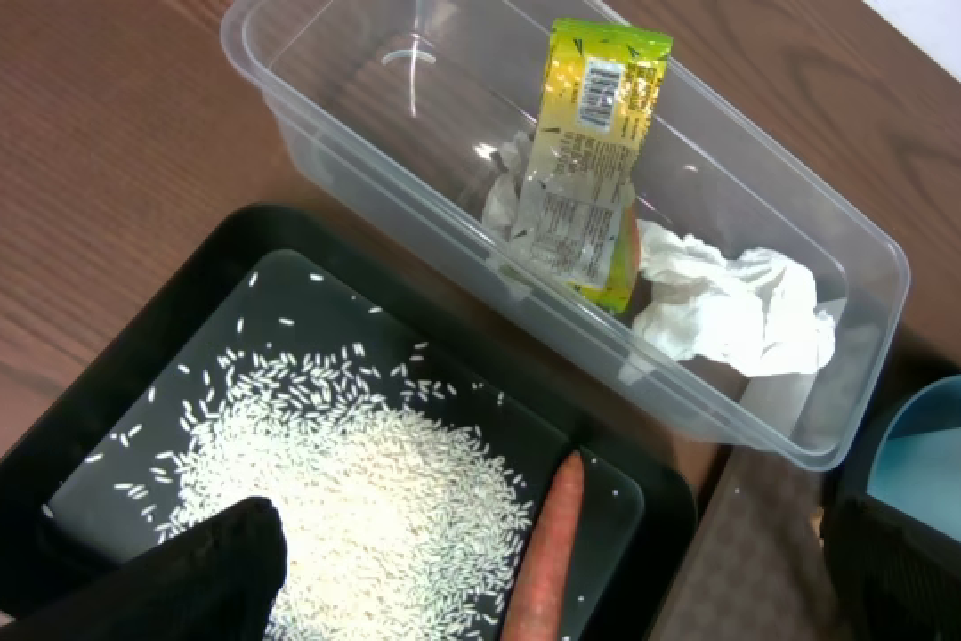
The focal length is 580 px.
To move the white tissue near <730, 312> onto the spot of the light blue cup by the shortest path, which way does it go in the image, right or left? Right
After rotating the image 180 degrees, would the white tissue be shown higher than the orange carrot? No
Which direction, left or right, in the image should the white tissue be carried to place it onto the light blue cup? Right
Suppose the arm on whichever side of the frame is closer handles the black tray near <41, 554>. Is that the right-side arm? No
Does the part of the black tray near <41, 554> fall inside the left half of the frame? Yes
